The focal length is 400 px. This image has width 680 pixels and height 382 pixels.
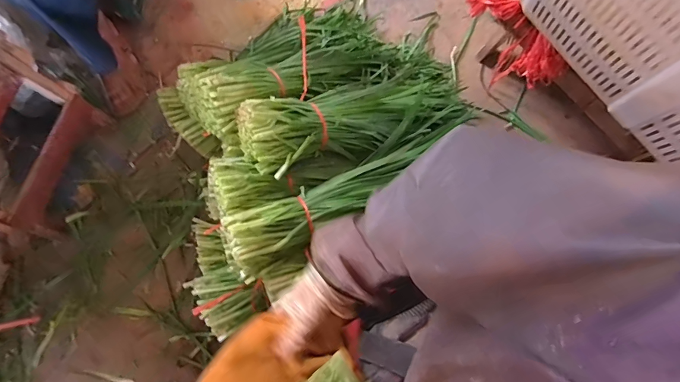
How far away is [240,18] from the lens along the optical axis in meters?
1.11

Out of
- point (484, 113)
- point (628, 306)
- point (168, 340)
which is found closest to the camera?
point (628, 306)

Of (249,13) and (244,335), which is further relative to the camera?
(249,13)

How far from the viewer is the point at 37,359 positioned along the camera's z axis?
0.94 meters

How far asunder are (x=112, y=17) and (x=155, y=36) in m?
0.10

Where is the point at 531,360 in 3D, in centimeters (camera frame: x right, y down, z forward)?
(9.1, 8.1, 19.0)

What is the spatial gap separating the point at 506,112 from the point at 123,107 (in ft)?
3.21

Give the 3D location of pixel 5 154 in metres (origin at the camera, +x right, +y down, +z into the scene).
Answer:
(-0.862, -0.095, 1.028)

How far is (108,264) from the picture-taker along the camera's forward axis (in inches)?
37.18

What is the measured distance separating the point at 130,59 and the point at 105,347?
2.331 feet

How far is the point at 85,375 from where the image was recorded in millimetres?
927

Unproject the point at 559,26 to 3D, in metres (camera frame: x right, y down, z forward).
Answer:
(0.311, -0.233, 0.566)

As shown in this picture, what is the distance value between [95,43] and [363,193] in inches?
27.30

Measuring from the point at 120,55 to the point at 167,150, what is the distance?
0.912 ft

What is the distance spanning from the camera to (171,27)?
107.2 centimetres

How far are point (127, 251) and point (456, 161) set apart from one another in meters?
0.89

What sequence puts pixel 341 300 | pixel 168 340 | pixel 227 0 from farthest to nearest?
pixel 227 0 → pixel 168 340 → pixel 341 300

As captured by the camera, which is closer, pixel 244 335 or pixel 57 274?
pixel 244 335

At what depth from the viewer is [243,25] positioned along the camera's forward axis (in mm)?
1105

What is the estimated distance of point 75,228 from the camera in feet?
3.15

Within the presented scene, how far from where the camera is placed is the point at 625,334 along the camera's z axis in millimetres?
157

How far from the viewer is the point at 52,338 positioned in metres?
0.94

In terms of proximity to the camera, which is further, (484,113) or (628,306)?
(484,113)
